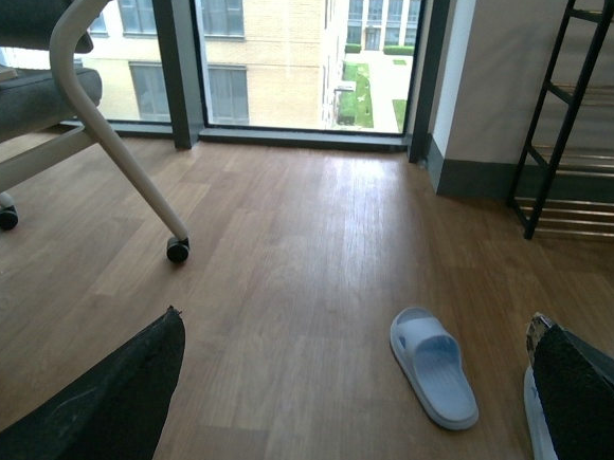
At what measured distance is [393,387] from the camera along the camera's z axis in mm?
660

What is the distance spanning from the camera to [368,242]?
998mm

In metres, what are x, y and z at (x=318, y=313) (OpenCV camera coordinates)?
(0.021, 0.158, 0.795)

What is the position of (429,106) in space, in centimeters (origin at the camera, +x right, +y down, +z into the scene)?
(39.2, -39.7, 135.0)

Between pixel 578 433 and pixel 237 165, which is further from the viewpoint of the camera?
pixel 237 165

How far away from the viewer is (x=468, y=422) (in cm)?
59.5

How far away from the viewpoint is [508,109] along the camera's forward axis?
1077 mm

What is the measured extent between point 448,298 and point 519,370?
186mm

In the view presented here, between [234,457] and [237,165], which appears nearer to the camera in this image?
[234,457]

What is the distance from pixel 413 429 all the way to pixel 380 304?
0.260 m

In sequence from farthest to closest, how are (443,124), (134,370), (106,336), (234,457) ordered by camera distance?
(443,124) → (106,336) → (234,457) → (134,370)

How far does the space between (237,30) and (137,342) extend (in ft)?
5.440

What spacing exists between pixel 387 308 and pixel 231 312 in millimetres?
297

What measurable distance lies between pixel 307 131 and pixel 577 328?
1.150 meters

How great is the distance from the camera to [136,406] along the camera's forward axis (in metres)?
0.078

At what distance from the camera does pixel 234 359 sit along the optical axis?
702 mm

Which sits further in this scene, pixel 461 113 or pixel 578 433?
pixel 461 113

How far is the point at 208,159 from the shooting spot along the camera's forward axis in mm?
1407

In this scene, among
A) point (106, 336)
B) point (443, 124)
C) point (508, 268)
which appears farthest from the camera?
point (443, 124)

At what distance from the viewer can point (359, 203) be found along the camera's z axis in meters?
1.164

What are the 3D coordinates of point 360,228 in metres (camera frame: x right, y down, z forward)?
(0.133, -0.003, 1.049)

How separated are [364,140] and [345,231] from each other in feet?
2.104

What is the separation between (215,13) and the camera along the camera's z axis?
1.530 metres
